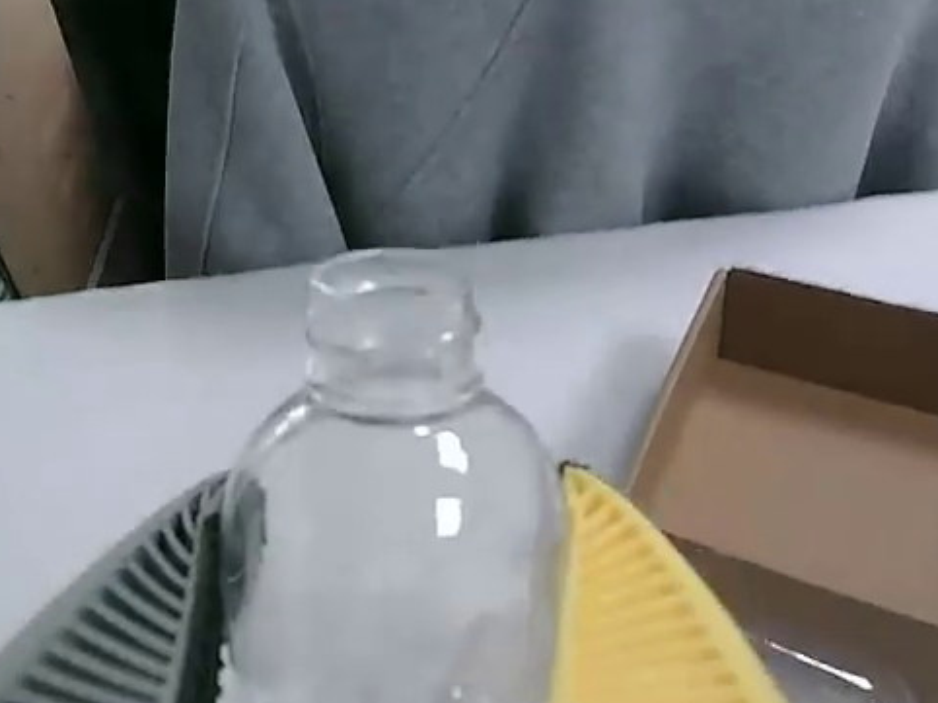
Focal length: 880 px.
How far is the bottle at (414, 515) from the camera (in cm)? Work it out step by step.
True span: about 5.1 cm
Edges: (222, 515), (561, 515)
Span in pixels = 561 - 222 = 339 px
Distance = focal length * true span / span in pixels = 880 * 5.1 / 339 = 13.2 cm
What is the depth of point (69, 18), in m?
1.348
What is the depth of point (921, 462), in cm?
36.3
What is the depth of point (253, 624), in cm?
12.8
